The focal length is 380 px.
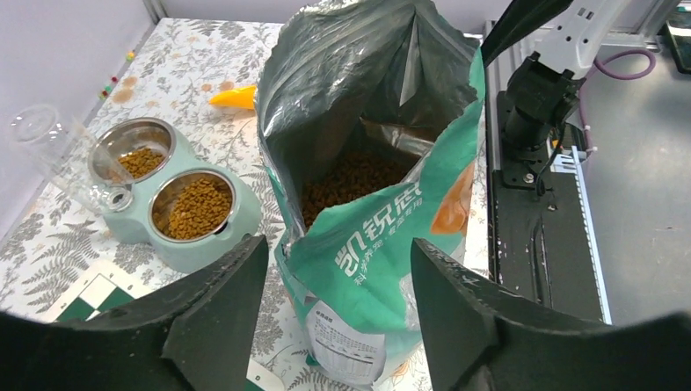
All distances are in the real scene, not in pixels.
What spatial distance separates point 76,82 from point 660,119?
101.8 cm

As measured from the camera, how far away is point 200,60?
76.8 centimetres

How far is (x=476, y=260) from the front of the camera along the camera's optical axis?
0.508 meters

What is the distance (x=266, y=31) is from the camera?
0.805 m

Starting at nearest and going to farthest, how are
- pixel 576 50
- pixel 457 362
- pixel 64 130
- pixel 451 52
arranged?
pixel 457 362 < pixel 451 52 < pixel 64 130 < pixel 576 50

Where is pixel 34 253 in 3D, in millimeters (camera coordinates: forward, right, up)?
(549, -460, -86)

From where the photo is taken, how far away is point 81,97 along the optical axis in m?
0.703

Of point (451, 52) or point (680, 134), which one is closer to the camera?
point (451, 52)

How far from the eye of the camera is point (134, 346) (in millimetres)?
55

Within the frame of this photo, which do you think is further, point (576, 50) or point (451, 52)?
point (576, 50)

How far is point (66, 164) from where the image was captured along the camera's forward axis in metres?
0.418

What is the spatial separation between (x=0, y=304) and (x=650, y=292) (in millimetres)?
859

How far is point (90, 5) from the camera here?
2.300 feet

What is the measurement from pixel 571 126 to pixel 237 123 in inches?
22.15

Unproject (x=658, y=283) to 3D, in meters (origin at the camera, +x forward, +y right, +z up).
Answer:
(0.475, 0.396, -0.111)

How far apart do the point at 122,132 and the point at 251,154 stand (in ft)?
0.684

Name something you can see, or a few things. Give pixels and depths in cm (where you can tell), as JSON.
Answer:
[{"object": "mint-green stand", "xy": [232, 239]}, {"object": "orange scoop", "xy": [236, 96], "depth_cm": 64.0}, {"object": "clear bottle", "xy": [56, 147]}]

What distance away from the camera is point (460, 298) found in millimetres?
88
